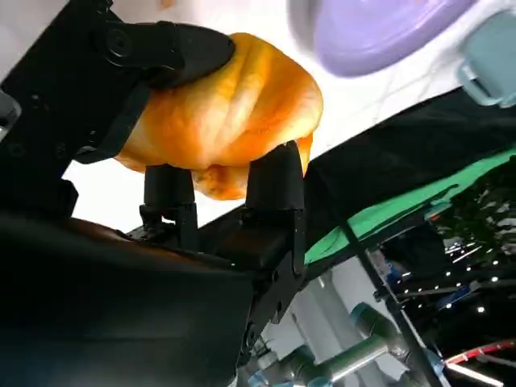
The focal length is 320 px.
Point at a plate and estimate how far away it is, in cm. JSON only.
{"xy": [379, 33], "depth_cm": 27.7}
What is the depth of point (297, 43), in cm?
25.5
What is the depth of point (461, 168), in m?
0.796
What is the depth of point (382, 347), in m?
1.138
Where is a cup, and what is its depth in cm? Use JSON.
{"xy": [492, 56], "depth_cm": 38.4}
